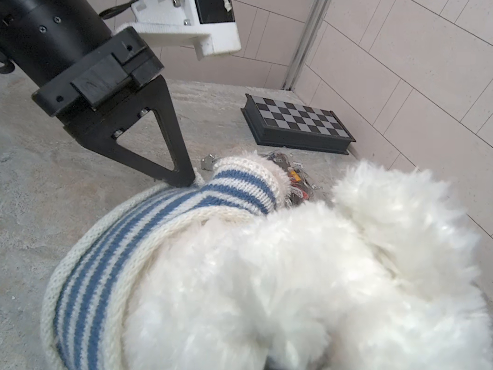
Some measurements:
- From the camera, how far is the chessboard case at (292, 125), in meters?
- 0.666 m.
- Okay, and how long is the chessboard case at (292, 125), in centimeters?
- 25.9 cm.
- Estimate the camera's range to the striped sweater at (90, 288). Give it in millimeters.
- 128 mm.
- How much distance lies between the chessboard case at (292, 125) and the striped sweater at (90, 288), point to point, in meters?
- 0.561 m.
